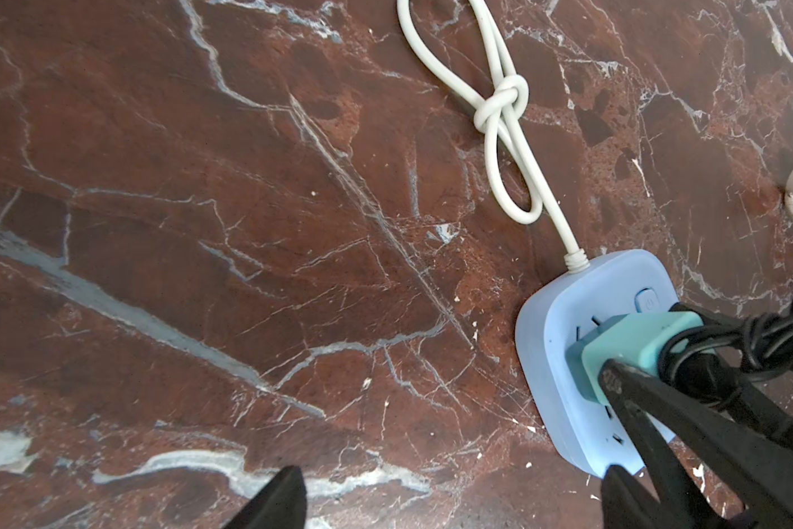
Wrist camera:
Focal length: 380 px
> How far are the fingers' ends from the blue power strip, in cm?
10.0 centimetres.
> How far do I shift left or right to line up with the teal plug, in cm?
Right 7.4 centimetres.
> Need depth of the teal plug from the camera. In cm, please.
16.0 centimetres.
